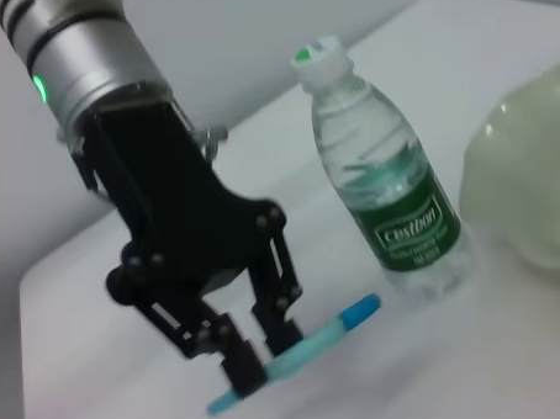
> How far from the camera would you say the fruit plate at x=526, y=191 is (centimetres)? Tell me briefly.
Relative to the camera, the fruit plate at x=526, y=191 sits at a depth of 49 cm.
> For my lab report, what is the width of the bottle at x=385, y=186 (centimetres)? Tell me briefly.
The real width of the bottle at x=385, y=186 is roughly 6 cm.
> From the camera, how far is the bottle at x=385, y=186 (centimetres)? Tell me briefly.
Seen from the camera, the bottle at x=385, y=186 lies at a depth of 44 cm.
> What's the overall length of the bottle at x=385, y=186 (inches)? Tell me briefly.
Judging from the image, the bottle at x=385, y=186 is about 7 in long.
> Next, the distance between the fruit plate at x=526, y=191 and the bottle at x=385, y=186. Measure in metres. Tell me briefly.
Going straight from the fruit plate at x=526, y=191 to the bottle at x=385, y=186 covers 0.11 m.
